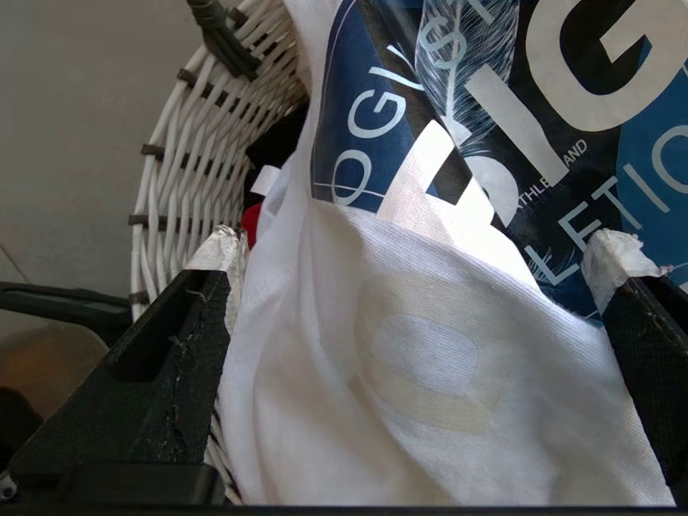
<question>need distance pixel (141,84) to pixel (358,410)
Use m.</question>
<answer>0.621</answer>
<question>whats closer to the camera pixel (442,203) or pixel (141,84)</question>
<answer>pixel (442,203)</answer>
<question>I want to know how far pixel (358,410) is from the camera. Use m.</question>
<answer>0.152</answer>
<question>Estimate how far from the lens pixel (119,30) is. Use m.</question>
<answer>0.638</answer>
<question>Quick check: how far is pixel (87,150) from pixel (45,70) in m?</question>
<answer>0.125</answer>
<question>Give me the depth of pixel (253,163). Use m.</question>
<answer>0.306</answer>
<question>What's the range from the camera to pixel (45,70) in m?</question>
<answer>0.677</answer>
